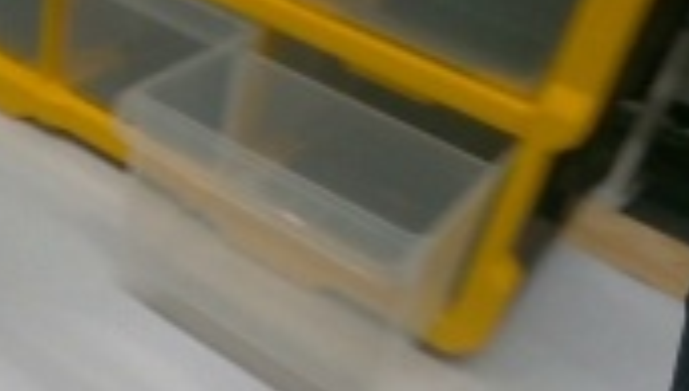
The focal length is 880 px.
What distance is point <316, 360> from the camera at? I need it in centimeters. That's 32 centimeters.
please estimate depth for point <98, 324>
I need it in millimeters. Close to 347 millimeters.
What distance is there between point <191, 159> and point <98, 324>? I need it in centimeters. Somewhere around 10 centimeters.
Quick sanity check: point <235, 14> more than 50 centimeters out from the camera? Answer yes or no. No.
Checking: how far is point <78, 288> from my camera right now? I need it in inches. I'd estimate 14 inches.
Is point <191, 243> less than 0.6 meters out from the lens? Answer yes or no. Yes.
